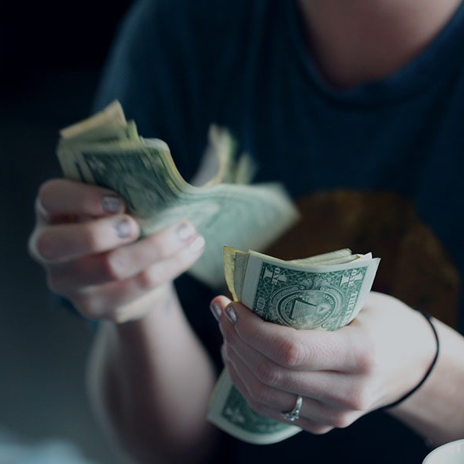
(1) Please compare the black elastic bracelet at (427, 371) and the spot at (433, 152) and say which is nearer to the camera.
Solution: the black elastic bracelet at (427, 371)
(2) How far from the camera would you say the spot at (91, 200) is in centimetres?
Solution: 51.8cm
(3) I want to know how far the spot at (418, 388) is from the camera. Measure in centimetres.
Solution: 50.6cm
